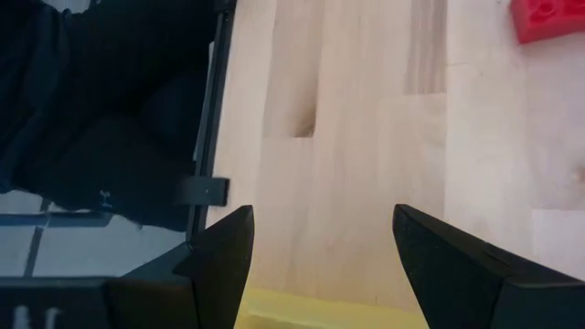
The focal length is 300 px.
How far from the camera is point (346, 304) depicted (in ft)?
0.67

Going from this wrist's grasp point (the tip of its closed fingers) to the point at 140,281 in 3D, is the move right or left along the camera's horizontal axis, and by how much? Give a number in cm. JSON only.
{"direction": "left", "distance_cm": 3.3}

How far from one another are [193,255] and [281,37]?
243 millimetres

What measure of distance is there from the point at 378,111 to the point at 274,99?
90 mm

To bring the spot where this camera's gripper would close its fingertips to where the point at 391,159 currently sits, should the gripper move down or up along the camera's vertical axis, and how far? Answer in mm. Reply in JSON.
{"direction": "up", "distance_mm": 23}

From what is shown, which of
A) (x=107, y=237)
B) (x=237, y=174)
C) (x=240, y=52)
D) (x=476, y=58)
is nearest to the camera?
(x=476, y=58)

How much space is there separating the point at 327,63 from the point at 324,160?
0.269ft

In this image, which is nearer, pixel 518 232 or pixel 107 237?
pixel 518 232

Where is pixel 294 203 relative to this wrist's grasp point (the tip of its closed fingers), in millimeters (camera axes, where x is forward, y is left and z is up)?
(126, 10, -11)

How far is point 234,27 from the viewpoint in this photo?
291mm

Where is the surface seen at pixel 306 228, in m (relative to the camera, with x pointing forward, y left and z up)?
(0.227, -0.009, -0.047)

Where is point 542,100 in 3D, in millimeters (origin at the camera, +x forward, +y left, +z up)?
(185, -156, 42)

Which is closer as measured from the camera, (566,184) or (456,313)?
(456,313)

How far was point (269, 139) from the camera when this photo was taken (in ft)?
0.83

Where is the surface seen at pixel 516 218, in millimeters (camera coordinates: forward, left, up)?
(178, -135, -32)

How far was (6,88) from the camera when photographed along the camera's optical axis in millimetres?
436

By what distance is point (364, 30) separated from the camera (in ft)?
0.78

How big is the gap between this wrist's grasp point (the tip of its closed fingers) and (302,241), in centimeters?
12.4

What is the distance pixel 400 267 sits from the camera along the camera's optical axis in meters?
0.20

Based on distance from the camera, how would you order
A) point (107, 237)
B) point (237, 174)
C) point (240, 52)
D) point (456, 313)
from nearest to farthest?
point (456, 313), point (237, 174), point (240, 52), point (107, 237)

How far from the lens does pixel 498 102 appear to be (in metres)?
0.19

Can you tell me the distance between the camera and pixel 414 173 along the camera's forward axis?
0.20 meters

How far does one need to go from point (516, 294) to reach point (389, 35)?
0.22 m

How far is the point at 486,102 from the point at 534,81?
0.096 feet

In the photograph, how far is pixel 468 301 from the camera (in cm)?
6.6

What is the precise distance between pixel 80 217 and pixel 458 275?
86.4 centimetres

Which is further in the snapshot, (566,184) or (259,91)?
(259,91)
